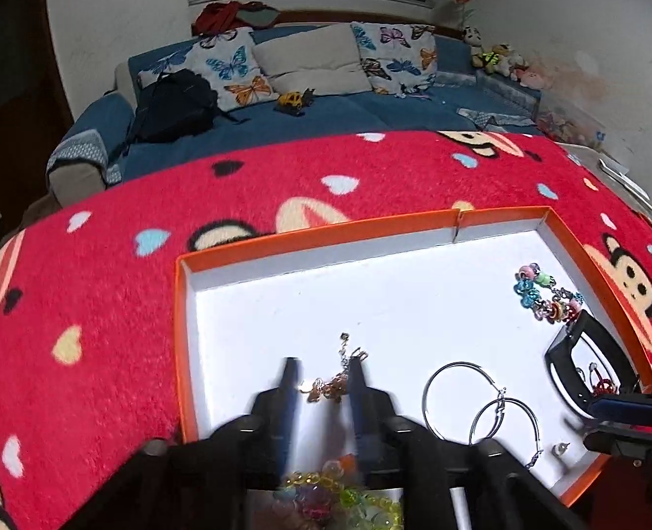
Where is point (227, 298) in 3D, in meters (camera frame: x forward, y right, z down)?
(0.161, -0.054, 0.018)

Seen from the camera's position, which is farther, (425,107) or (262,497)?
(425,107)

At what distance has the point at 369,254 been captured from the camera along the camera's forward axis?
183 mm

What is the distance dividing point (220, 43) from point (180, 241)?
57.01 inches

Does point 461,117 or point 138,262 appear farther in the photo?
point 461,117

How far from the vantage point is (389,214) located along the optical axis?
0.222 m

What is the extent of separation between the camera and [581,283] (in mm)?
180

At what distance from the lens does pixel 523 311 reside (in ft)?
0.543

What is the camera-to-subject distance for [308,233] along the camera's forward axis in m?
0.159

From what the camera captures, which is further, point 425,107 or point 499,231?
point 425,107

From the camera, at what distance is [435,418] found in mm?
125

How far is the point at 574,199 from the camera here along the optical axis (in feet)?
0.885

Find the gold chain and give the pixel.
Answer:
[333, 383]

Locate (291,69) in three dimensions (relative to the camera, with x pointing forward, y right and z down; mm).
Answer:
(1301, -170, -992)

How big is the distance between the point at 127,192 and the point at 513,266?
0.339 metres

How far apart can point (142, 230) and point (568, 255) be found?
347 millimetres

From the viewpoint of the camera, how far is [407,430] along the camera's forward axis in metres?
0.070

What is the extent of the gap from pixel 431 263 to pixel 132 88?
64.53 inches
